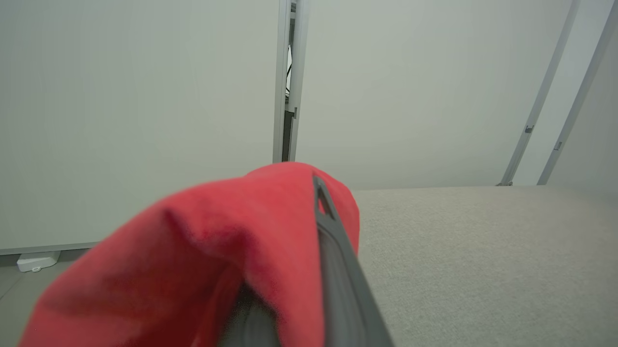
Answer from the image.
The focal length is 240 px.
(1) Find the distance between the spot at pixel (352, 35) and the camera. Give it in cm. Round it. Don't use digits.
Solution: sixty-seven centimetres
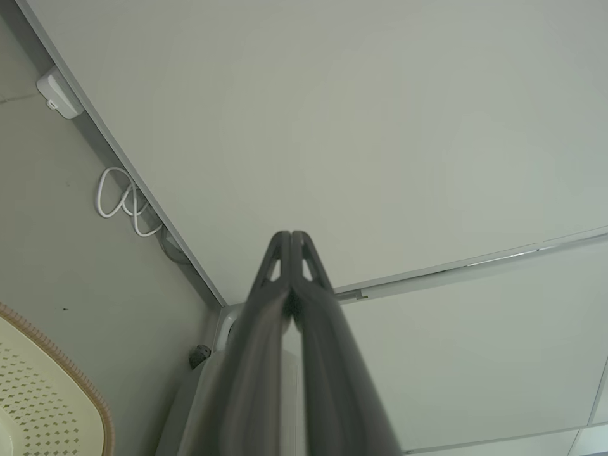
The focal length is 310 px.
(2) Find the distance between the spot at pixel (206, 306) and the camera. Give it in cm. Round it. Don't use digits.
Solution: one hundred centimetres
